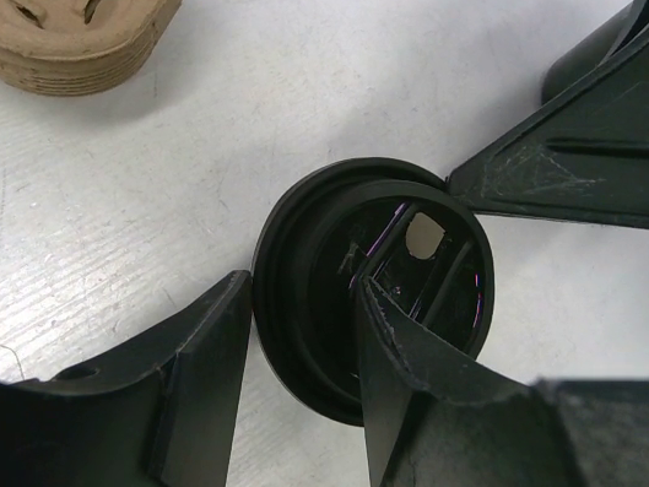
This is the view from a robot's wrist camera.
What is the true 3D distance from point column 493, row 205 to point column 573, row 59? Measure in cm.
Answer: Taking depth into account, point column 493, row 205 and point column 573, row 59 are 19.2 centimetres apart.
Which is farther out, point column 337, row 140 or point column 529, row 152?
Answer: Between point column 337, row 140 and point column 529, row 152, the one lying at greater depth is point column 337, row 140.
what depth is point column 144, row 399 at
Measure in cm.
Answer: Along the camera's viewing axis, point column 144, row 399 is 6.2 centimetres out.
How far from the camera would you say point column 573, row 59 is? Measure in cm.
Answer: The estimated depth of point column 573, row 59 from the camera is 29.2 centimetres.
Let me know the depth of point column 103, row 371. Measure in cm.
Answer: Measured from the camera, point column 103, row 371 is 7.4 centimetres away.
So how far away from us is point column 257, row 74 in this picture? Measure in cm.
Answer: Point column 257, row 74 is at a depth of 25.8 centimetres.
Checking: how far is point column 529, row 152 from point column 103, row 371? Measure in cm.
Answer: Point column 103, row 371 lies at a distance from point column 529, row 152 of about 13.8 centimetres.
